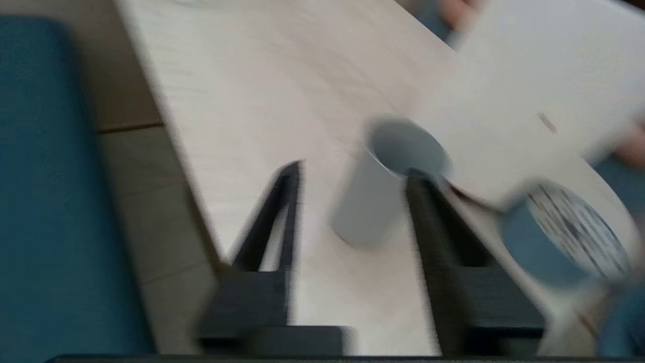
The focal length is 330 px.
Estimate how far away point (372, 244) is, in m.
0.341
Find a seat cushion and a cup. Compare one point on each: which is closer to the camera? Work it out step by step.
Seat cushion: pixel (70, 304), depth ≈ 49.5 cm
Cup: pixel (401, 149), depth ≈ 31.4 cm
Depths: 31.4 < 49.5
Answer: cup
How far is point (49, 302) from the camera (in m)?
0.490
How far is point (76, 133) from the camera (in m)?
0.720
